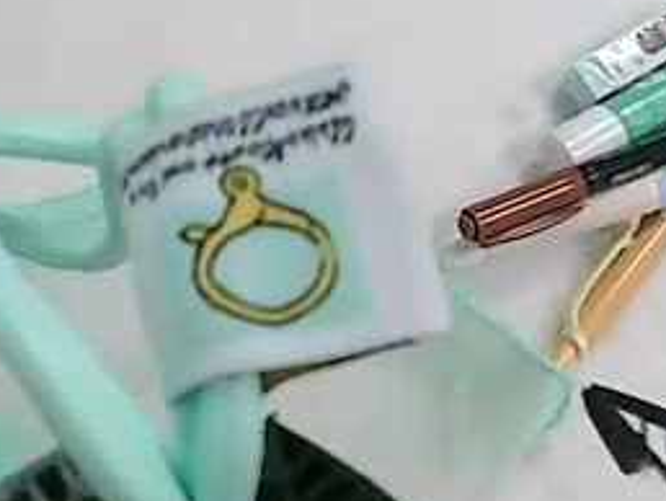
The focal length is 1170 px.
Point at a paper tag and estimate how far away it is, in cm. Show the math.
Position in the image: (277, 241)
Edge pixels: (132, 263), (405, 195)
Size in the image = √((405 − 132)² + (263 − 195)²) = 281 px
True size ≈ 2.9 cm
Distance = focal length × true size ÷ size in the image = 1170 × 2.9 ÷ 281 = 12.1 cm
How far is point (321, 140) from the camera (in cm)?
11.5
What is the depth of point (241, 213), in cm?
11.7
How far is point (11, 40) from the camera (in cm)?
36.5
